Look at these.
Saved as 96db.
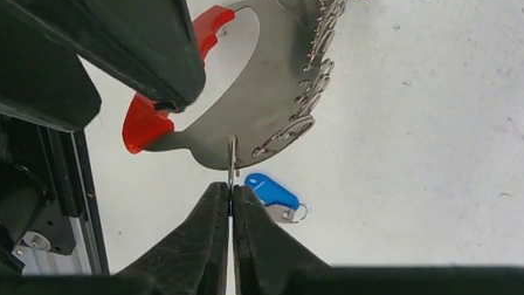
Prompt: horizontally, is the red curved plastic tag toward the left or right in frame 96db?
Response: left

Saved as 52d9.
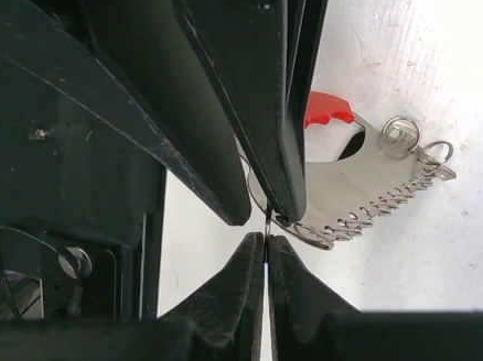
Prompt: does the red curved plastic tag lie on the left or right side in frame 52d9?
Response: right

